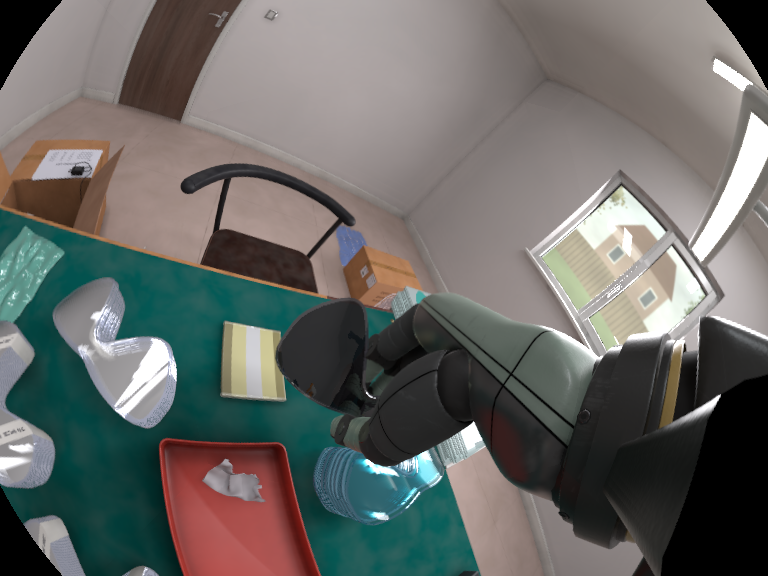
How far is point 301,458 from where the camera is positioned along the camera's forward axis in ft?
0.808

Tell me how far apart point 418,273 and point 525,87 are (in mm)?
2556

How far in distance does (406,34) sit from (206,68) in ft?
5.676

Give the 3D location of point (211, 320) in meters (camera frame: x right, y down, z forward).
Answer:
(-0.217, 0.041, 0.277)

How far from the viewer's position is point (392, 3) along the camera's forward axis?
48.06 inches

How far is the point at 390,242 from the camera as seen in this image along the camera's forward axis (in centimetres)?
261.9

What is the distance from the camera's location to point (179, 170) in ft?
4.128

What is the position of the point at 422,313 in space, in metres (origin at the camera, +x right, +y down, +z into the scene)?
(0.021, 0.014, 0.138)

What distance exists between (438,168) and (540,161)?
1.204 metres

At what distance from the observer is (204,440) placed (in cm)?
18.9

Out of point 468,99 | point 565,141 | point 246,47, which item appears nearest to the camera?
point 246,47

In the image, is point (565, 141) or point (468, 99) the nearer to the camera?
point (565, 141)

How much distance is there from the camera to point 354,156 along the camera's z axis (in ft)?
7.999

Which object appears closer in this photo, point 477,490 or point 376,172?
point 477,490

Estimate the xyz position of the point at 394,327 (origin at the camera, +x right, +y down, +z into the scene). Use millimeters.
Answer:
(7, 26, 168)

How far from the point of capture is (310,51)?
4.796 feet

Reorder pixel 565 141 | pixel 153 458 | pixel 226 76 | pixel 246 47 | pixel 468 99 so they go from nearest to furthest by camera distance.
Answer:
pixel 153 458 → pixel 246 47 → pixel 226 76 → pixel 565 141 → pixel 468 99

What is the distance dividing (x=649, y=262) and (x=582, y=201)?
76.3 centimetres

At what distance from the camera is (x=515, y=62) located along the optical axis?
1.776 metres

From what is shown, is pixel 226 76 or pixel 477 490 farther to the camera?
pixel 226 76

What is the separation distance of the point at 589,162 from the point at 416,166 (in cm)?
184.7

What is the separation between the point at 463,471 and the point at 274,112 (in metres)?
3.160

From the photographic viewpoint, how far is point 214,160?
61.43 inches
